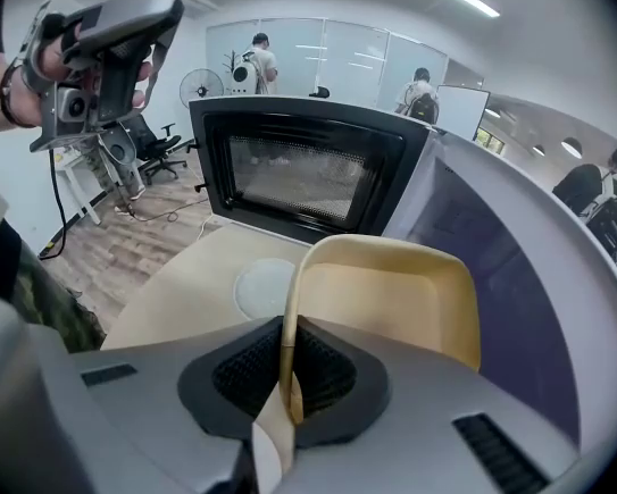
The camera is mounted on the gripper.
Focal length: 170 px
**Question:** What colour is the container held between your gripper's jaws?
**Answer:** It is a yellowish tan.

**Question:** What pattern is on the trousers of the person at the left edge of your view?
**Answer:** They have a green camouflage pattern.

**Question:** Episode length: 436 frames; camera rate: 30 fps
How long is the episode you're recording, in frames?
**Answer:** 436 frames

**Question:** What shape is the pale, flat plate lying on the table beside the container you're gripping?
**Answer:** Round

**Question:** Depth comparison between the spot at pixel (169, 176) and the microwave door at (302, 170): which is farther?
**Answer:** spot at pixel (169, 176)

